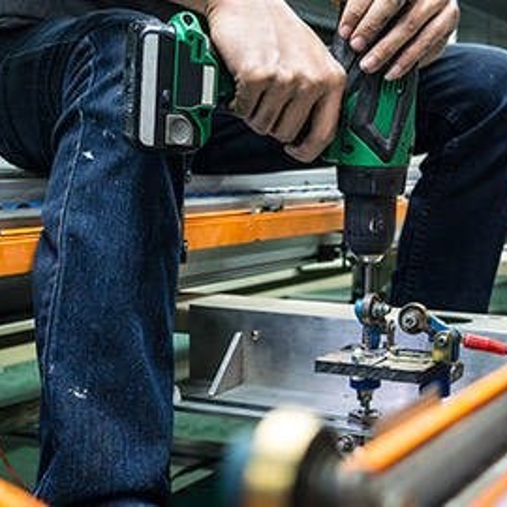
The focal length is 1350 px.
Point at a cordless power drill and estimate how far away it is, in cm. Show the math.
Location: (207, 85)
Edges: (128, 62), (406, 171)
Size in the image = √((406 - 128)² + (171 - 62)²) = 299 px
Physical size ≈ 24.1 cm
Distance = focal length × physical size / size in the image = 1350 × 24.1 / 299 = 108.8 cm
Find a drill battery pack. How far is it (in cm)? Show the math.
Location: (169, 85)
Edges: (168, 153), (175, 15)
Size in the image = √((175 - 168)² + (153 - 15)²) = 138 px
Physical size ≈ 10.5 cm
Distance = focal length × physical size / size in the image = 1350 × 10.5 / 138 = 102.7 cm
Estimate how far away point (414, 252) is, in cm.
148.4
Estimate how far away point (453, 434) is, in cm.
67.9
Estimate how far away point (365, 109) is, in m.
1.234
